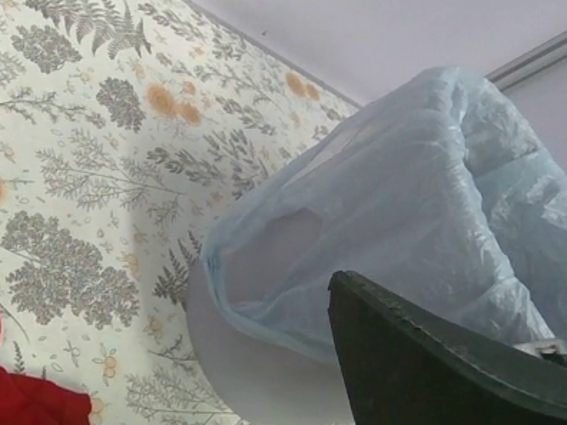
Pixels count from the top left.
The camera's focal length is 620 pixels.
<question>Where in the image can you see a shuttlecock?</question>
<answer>No shuttlecock in this image.</answer>
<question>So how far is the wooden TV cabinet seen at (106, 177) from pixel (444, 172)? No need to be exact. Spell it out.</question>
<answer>No wooden TV cabinet visible.</answer>
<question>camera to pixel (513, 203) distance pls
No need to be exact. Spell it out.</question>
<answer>Five hundred twenty-six millimetres.</answer>
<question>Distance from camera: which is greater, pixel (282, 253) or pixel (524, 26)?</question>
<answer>Pixel (524, 26).</answer>
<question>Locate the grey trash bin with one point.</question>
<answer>(252, 365)</answer>
